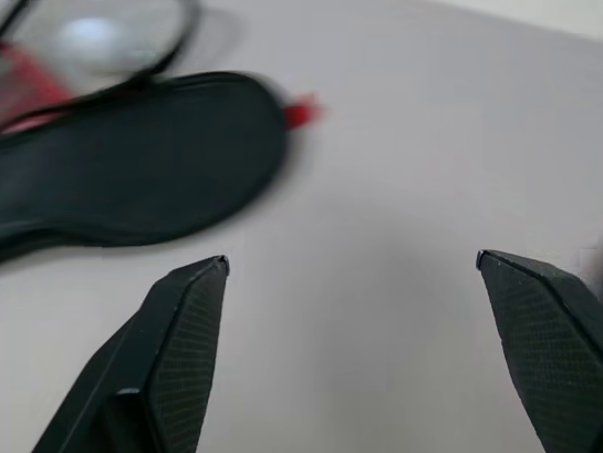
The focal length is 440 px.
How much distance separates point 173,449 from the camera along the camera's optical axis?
0.218 ft

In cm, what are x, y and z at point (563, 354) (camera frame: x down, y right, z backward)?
(2.1, 4.2, -6.9)

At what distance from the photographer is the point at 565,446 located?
69 millimetres

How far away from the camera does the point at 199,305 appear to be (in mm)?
83

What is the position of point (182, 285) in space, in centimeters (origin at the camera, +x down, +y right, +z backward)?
(1.1, -2.2, -8.0)

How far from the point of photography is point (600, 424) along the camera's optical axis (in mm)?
61

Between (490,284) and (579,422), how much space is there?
38mm

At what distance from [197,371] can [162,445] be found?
16mm

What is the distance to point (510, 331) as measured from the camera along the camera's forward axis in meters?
0.089

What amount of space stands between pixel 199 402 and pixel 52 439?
2.7cm

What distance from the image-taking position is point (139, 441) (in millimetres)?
62

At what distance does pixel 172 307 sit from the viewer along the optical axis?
2.88 inches

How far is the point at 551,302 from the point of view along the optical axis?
7.2cm

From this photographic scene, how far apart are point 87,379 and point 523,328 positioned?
0.250 ft

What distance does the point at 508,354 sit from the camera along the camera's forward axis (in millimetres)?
90

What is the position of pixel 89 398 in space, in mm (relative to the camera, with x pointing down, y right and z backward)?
(23, -29, -59)
